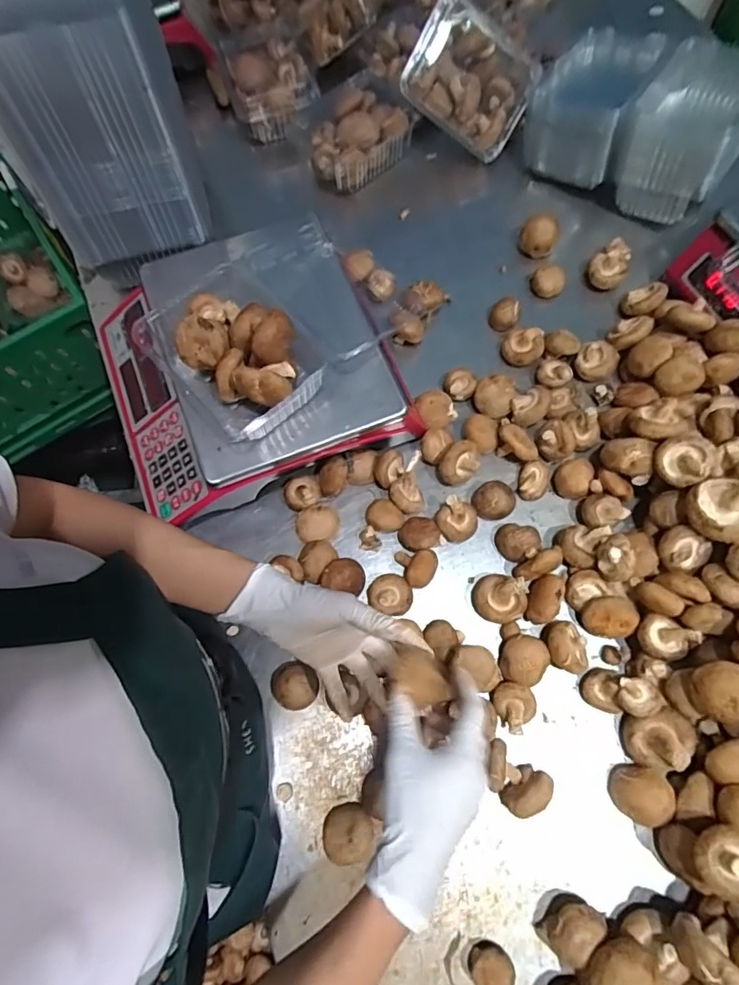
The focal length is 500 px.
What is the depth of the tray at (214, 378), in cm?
50.4
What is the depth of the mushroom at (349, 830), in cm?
47.6
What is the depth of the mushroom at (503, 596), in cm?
53.6
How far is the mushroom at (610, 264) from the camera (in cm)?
68.1
